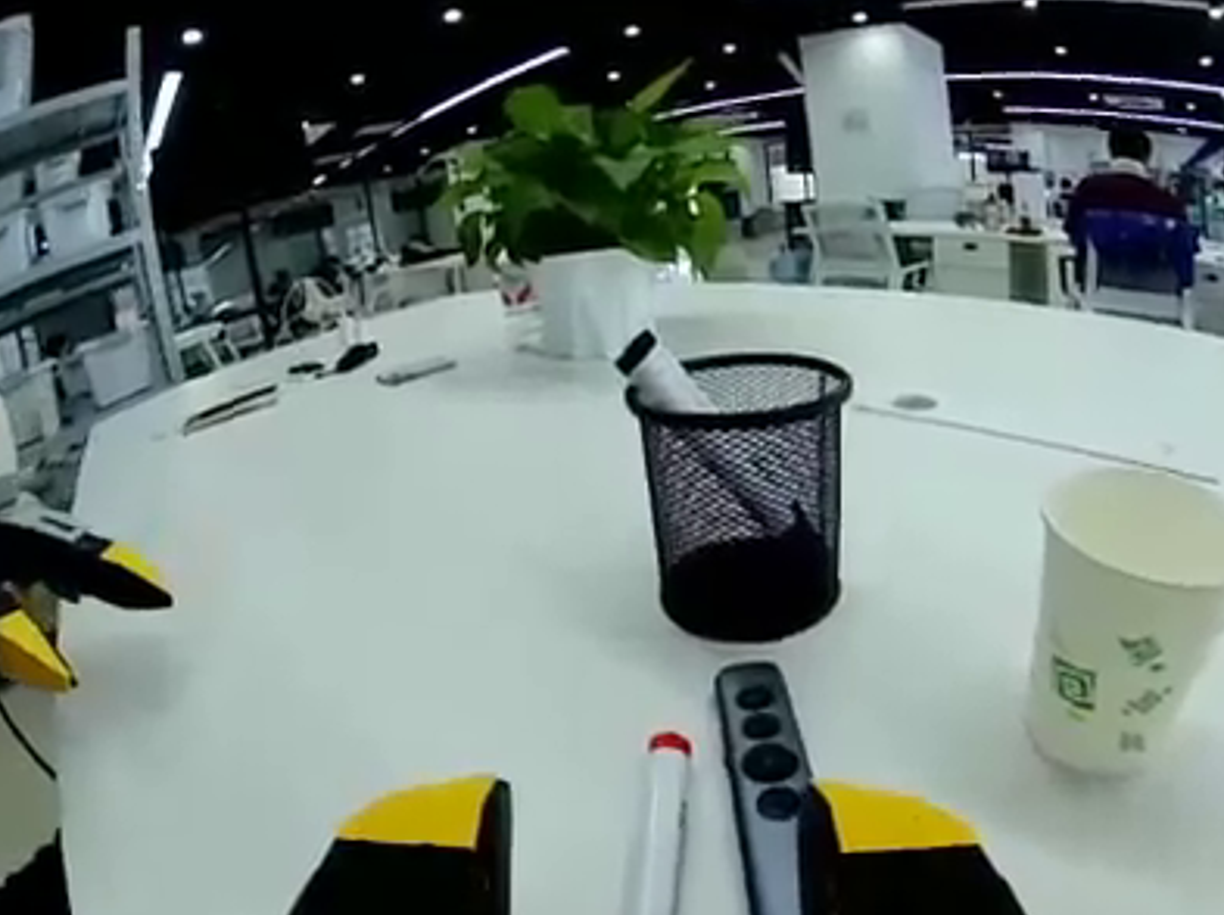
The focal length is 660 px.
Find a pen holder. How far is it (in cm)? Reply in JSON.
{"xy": [745, 471], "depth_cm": 23.1}
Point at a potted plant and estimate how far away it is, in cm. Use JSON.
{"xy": [593, 191], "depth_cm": 63.8}
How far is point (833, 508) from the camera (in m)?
0.254
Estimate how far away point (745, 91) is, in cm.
491.1
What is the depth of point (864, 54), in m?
4.158
